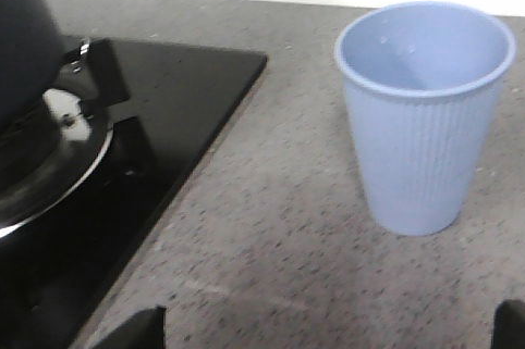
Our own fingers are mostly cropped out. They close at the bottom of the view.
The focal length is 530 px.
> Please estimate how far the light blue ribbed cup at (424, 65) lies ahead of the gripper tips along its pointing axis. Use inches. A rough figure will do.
8in
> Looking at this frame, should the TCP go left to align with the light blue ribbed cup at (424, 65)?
no
